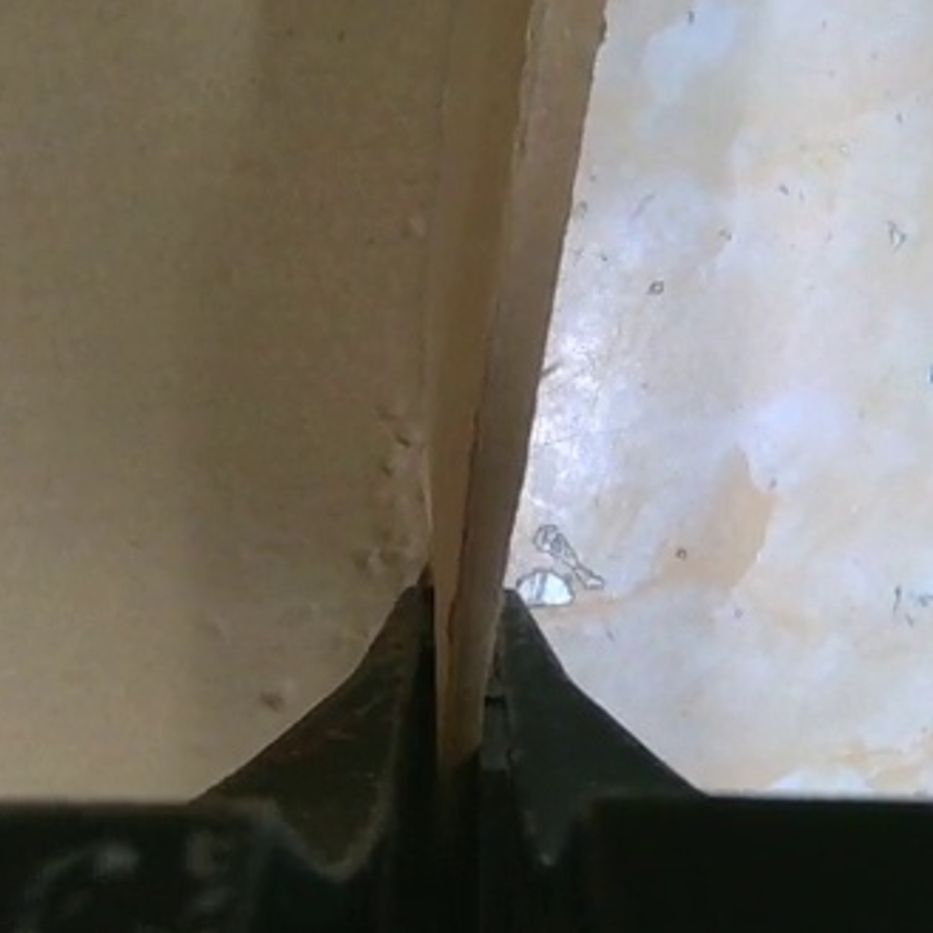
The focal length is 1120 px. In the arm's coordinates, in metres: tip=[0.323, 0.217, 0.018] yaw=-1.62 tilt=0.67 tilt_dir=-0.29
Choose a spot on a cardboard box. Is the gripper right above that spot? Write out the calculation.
Cardboard box: pixel (75, 171)
Spot straight below the gripper: (448, 617)
Error right in the picture ≈ -0.045 m
Error up in the picture ≈ 0.059 m
Picture right, in the arm's axes = (cos(yaw), sin(yaw)) = (cos(-1.62), sin(-1.62)) = (-0.049, -0.999)
Picture up, in the arm's axes = (-sin(yaw), cos(yaw)) = (0.999, -0.049)
Move = error right * picture right + error up * picture up = -0.045 * (-0.049, -0.999) + 0.059 * (0.999, -0.049) = (0.061, 0.042) m
Goal = tip + move = (0.323, 0.217) + (0.061, 0.042) = (0.384, 0.259) m
Distance to move = sqrt(0.061^2 + 0.042^2) = 0.074 m
Lined up (within 0.02 m)? 0.074 >= 0.02, so no
